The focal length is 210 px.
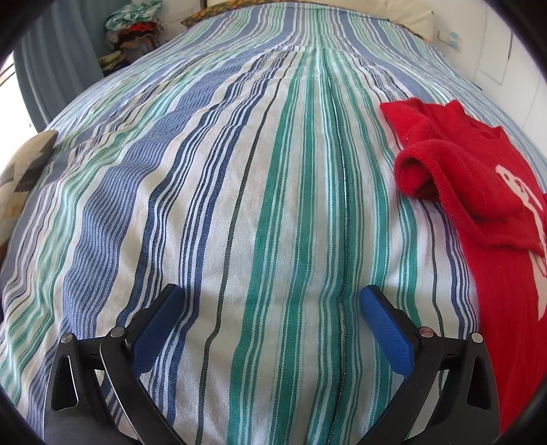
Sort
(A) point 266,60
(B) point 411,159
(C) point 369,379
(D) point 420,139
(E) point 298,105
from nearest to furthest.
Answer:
(C) point 369,379 < (B) point 411,159 < (D) point 420,139 < (E) point 298,105 < (A) point 266,60

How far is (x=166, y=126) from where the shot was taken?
17.7 cm

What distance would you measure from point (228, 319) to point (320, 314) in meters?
0.040

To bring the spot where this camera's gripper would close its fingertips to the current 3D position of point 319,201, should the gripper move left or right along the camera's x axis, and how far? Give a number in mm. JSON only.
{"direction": "right", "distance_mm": 27}

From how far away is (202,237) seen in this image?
106 mm

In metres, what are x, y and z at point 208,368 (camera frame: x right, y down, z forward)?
(-0.027, 0.060, 0.072)

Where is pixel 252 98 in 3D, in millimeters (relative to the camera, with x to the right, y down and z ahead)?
(-20, -136, 192)

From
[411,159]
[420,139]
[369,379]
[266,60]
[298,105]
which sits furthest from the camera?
[266,60]

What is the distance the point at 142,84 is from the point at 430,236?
51.4 cm

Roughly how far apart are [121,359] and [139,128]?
24.1 cm

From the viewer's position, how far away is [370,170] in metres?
0.131

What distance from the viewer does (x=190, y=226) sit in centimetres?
10.9

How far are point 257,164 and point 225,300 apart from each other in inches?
3.40

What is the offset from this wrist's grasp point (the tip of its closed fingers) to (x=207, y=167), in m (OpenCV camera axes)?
(-0.042, -0.075, 0.003)

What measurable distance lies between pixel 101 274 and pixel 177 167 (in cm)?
9.0

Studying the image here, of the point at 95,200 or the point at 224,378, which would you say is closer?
the point at 224,378

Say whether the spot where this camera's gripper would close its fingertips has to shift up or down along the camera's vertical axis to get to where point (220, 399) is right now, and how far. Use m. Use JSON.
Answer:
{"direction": "down", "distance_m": 0.037}

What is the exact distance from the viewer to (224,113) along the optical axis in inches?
6.91

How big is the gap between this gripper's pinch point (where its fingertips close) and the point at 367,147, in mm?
125

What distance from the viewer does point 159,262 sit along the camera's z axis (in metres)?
0.099

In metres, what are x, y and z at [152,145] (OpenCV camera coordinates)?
(-0.106, -0.074, 0.158)

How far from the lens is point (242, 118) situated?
0.548 ft

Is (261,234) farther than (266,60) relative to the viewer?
No

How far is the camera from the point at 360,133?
0.511 ft

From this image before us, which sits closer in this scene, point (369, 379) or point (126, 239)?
point (369, 379)

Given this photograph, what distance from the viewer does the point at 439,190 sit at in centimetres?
8.7

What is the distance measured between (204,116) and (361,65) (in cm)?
34.3
